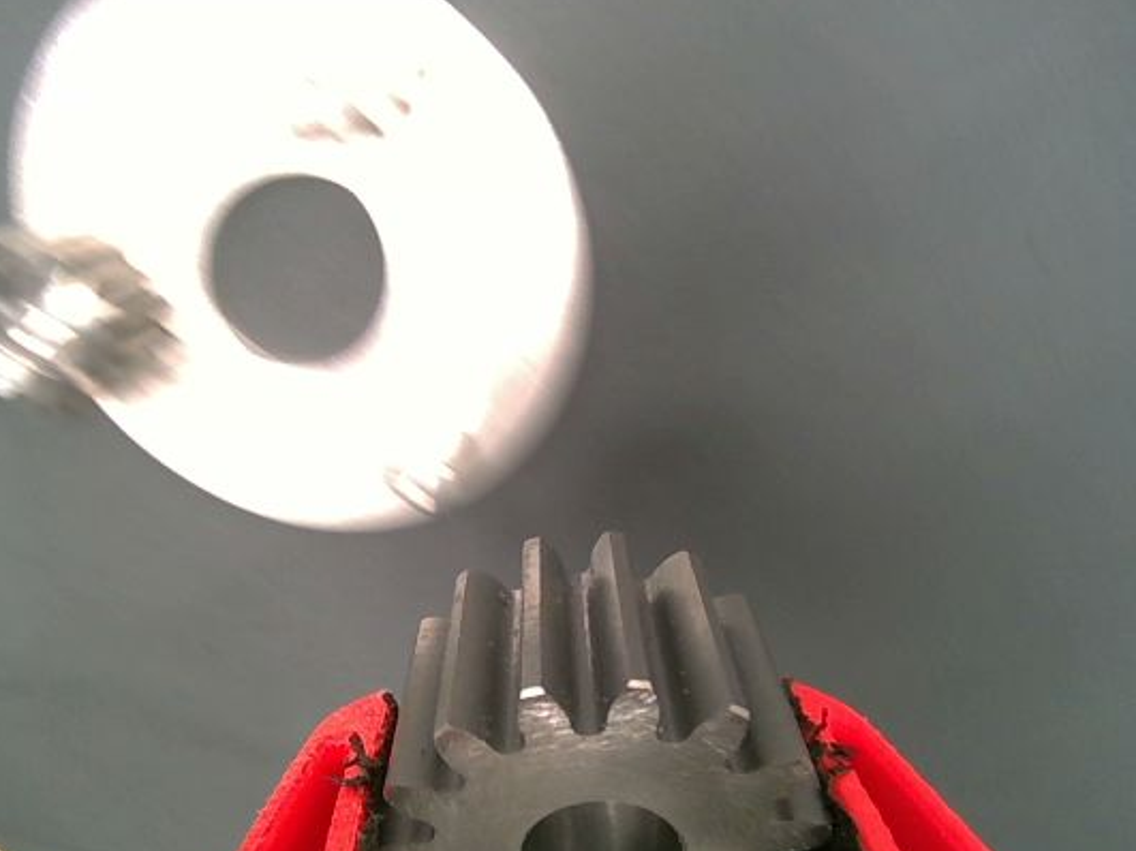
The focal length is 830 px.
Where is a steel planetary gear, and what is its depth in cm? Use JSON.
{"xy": [600, 783], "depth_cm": 7.4}
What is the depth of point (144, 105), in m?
0.183
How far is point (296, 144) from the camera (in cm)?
18.3
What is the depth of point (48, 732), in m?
0.290
